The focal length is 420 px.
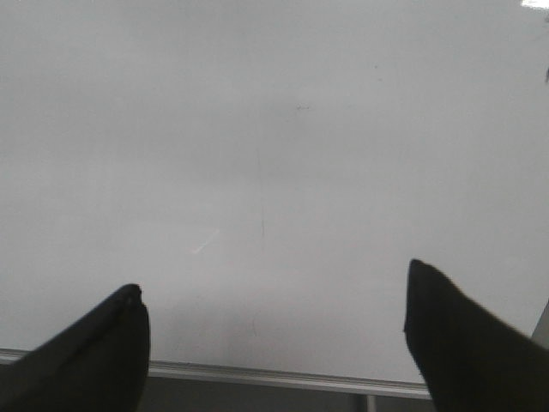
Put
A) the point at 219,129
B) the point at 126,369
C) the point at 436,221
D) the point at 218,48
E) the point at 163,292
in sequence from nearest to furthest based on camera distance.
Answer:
the point at 126,369, the point at 218,48, the point at 219,129, the point at 436,221, the point at 163,292

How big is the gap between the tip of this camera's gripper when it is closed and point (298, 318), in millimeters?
259

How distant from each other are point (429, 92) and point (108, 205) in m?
0.24

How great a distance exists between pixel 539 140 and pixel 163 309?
0.32 m

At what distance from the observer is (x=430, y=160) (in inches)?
11.77

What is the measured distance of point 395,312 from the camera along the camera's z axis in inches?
14.07

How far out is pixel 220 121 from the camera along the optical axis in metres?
0.29

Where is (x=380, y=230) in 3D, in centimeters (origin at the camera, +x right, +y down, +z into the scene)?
(8.3, 2.6, 32.5)

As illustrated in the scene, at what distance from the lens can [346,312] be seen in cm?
36.0

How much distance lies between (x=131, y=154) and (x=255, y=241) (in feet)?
0.37

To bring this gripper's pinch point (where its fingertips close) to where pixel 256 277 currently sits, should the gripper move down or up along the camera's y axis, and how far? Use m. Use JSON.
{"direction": "down", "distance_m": 0.035}

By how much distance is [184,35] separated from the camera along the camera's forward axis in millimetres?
267

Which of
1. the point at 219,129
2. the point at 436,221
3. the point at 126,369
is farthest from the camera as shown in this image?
the point at 436,221

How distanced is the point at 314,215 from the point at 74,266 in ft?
0.65

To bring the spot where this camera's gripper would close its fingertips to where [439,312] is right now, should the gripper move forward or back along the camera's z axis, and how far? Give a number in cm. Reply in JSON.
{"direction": "back", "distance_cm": 2.1}

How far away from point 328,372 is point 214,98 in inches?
10.43

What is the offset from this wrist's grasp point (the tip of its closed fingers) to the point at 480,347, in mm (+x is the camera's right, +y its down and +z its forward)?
(36, -4, -37)

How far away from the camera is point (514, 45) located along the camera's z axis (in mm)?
265

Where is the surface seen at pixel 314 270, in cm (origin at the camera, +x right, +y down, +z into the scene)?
(3.4, 6.1, 34.3)

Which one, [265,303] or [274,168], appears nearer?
[274,168]

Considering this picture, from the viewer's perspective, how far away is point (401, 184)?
307 millimetres

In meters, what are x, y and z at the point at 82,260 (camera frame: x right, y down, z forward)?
(-0.152, 0.052, 0.343)

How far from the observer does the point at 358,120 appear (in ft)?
0.95

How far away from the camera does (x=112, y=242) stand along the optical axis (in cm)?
33.5

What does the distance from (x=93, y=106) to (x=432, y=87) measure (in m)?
0.23

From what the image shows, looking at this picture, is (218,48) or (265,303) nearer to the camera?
(218,48)

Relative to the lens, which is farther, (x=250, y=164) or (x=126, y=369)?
(x=250, y=164)
